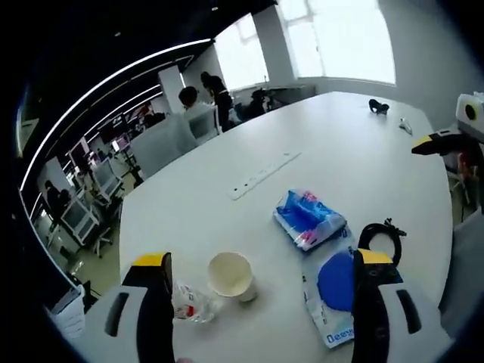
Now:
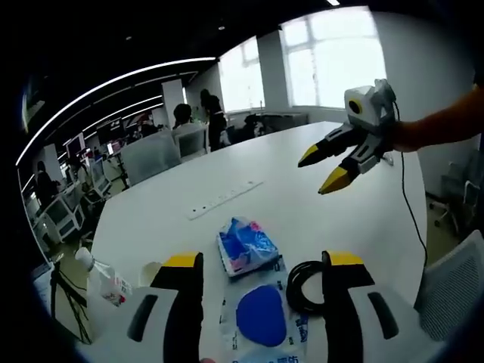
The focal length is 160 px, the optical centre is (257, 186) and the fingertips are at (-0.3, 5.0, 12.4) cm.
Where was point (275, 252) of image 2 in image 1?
[341, 218]
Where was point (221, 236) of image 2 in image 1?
[279, 211]
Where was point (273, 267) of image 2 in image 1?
[341, 234]
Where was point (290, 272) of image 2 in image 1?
[360, 235]
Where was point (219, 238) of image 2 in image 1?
[277, 214]
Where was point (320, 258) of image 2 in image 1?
[382, 222]
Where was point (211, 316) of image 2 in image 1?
[291, 297]
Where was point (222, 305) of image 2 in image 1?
[303, 282]
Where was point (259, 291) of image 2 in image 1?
[333, 259]
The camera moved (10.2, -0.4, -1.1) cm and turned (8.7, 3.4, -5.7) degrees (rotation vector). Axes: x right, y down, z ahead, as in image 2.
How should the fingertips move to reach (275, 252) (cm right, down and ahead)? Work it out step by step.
In image 1: (341, 218)
Lens distortion: too large to triangulate
Estimated depth: about 26.8 cm
Right of the camera: about 3.3 cm
Down from the camera: about 11.7 cm
Offset = (right, down, depth) - fingertips = (3.3, 11.7, 26.8) - (-0.3, 5.0, 12.4) = (3.6, 6.7, 14.4) cm
Would the fingertips close on that exact spot? no
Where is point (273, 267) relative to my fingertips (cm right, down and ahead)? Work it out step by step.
In image 1: (341, 234)
Lens distortion: too large to triangulate
Estimated depth: about 26.4 cm
Right of the camera: about 2.9 cm
Down from the camera: about 14.7 cm
Offset = (right, down, depth) - fingertips = (2.9, 14.7, 26.4) - (-0.3, 5.0, 12.4) = (3.2, 9.7, 14.0) cm
Would the fingertips close on that exact spot? no
